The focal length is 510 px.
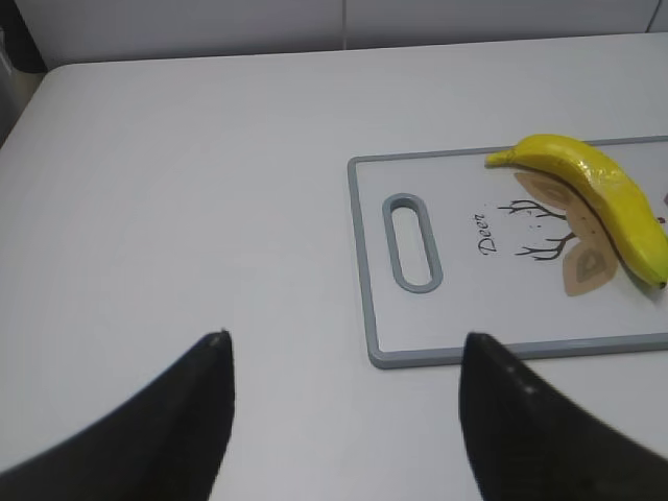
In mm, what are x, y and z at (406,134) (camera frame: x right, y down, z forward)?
(74, -108, 546)

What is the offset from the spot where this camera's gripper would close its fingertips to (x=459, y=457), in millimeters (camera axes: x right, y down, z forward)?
(76, 108, 206)

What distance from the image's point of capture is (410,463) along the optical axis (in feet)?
1.07

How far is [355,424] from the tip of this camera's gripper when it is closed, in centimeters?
24.3

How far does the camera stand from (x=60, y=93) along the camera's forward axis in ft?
2.08

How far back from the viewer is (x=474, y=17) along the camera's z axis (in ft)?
2.14

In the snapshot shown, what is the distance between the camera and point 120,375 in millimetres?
376

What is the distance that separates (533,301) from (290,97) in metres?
0.36

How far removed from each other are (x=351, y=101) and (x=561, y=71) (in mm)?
250

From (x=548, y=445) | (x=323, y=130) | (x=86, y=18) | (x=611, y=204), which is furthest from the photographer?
(x=86, y=18)

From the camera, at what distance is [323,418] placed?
347 mm

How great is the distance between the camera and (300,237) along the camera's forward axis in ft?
1.50

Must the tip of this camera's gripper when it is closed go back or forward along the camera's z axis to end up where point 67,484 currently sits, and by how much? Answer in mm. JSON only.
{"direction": "back", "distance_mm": 57}

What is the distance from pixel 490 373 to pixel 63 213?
19.28 inches

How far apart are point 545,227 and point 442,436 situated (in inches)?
8.20

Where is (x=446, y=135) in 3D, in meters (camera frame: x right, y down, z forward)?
(0.115, -0.106, 0.541)

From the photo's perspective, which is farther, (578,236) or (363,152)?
(363,152)

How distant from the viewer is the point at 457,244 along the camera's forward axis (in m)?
0.43

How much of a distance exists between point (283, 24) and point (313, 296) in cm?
40.3

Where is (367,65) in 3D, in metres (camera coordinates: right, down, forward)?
(0.039, -0.213, 0.640)

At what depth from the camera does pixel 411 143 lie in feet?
1.75

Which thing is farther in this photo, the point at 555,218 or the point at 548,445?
the point at 555,218

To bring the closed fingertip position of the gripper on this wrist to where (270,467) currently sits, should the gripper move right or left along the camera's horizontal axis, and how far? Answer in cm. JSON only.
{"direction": "left", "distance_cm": 4.4}

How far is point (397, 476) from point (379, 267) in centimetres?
16.0

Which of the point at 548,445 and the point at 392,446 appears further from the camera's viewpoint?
the point at 392,446

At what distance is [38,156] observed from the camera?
552mm

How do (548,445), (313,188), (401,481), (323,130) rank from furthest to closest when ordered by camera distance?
1. (323,130)
2. (313,188)
3. (401,481)
4. (548,445)
